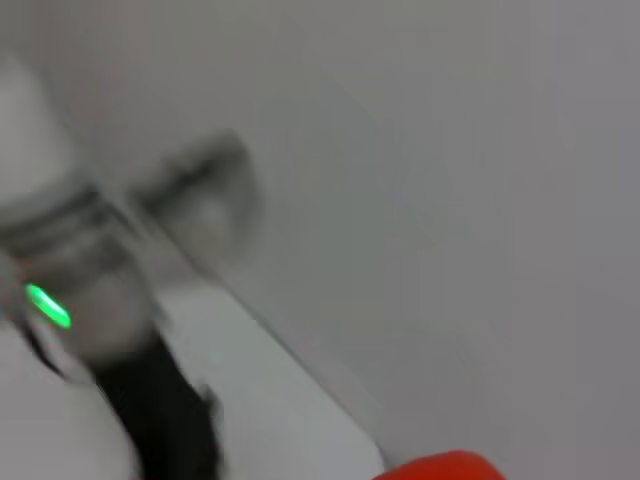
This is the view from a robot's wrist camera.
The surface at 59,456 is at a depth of 57.5 centimetres.
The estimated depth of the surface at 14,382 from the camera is 65.2 centimetres.
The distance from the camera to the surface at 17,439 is 58.6 centimetres.
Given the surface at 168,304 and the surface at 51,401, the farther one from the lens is the surface at 168,304.
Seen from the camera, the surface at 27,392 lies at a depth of 64.2 centimetres.
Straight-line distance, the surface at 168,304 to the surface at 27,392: 20.2 centimetres.
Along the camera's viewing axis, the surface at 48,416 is 61.7 centimetres out.
